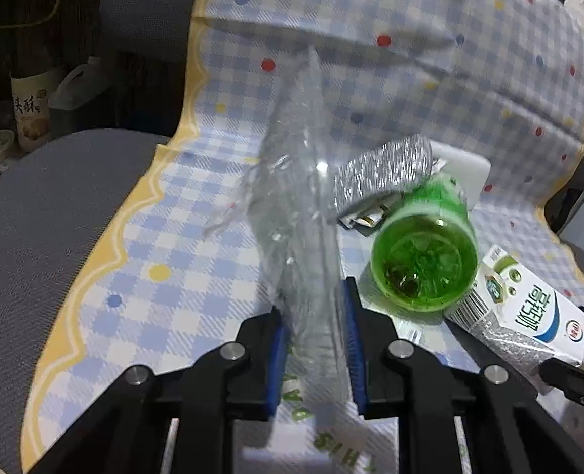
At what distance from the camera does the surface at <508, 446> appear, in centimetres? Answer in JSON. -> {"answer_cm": 4.1}
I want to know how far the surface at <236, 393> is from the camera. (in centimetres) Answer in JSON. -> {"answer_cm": 6.9}
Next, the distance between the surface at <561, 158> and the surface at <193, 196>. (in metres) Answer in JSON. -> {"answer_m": 0.497}
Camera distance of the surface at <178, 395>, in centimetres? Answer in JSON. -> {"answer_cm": 6.8}
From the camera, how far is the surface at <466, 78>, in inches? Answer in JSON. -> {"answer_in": 10.9}
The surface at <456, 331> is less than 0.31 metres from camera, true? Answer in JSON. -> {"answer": true}
